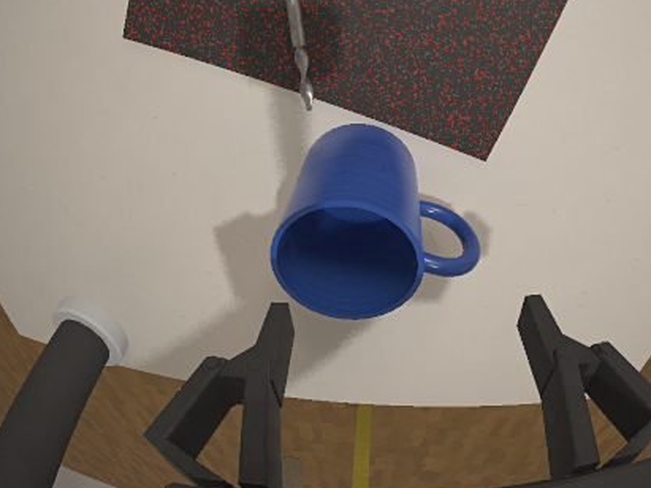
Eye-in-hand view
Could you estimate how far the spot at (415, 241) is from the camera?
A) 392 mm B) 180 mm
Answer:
B
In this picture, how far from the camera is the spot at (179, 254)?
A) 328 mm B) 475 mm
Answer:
A
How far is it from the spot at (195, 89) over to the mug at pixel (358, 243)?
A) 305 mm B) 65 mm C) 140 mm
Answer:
C
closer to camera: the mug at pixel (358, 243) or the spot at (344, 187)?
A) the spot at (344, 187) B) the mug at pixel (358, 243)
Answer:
A
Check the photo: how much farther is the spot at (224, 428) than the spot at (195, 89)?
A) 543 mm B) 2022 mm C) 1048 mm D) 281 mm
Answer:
B
